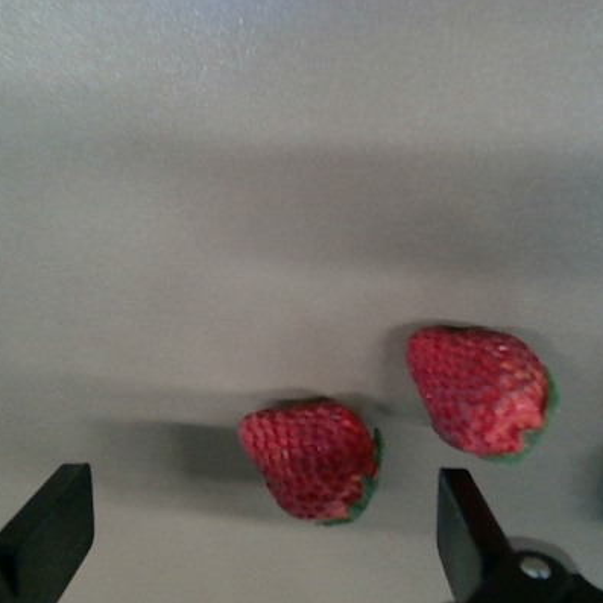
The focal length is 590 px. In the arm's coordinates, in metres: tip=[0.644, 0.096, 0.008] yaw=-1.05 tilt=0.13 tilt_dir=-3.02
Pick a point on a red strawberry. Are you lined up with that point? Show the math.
Red strawberry: pixel (313, 450)
Where the gripper would land: (270, 480)
Gap right in the picture ≈ 0.013 m
Gap up in the picture ≈ 0.016 m
Picture right, in the arm's axes = (cos(yaw), sin(yaw)) = (cos(-1.05), sin(-1.05)) = (0.498, -0.867)
Picture up, in the arm's axes = (-sin(yaw), cos(yaw)) = (0.867, 0.498)
Move = gap right × picture right + gap up × picture up = 0.013 × (0.498, -0.867) + 0.016 × (0.867, 0.498) = (0.020, -0.003) m
Target = tip + move = (0.644, 0.096) + (0.020, -0.003) = (0.664, 0.093) m
Distance to move = √(0.020² + (-0.003)²) = 0.02022 m
Lined up (within 0.02 m)? 0.02022 ≥ 0.02, so no
